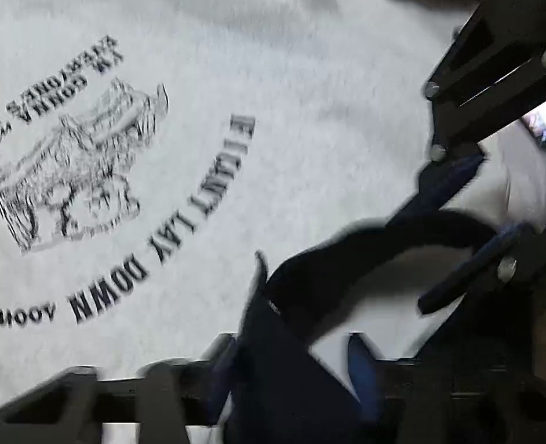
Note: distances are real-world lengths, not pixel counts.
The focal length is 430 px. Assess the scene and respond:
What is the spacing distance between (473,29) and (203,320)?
17.9 cm

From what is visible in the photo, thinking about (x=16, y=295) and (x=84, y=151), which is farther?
(x=84, y=151)

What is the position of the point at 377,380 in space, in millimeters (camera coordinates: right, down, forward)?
(23, 36, 91)

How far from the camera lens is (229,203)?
0.25 m

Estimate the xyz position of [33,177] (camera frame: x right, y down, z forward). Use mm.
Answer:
(-159, -31, 255)

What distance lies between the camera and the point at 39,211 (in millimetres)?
241

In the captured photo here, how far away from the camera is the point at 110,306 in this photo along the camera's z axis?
0.21 m

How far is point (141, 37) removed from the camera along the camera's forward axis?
32.9 cm

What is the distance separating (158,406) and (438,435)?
5.4 cm

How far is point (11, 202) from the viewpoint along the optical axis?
24.4 cm

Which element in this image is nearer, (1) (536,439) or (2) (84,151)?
(1) (536,439)

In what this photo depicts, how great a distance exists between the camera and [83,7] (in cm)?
35.2

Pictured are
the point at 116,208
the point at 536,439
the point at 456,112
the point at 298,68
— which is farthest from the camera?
the point at 298,68

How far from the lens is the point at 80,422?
0.228 ft

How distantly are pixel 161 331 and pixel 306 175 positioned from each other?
0.12m

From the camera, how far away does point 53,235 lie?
0.762 ft

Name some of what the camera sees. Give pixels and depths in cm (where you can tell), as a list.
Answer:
- sweatshirt [72, 46]: 33.0 cm
- small garment [292, 375]

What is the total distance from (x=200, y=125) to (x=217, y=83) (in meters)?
0.04
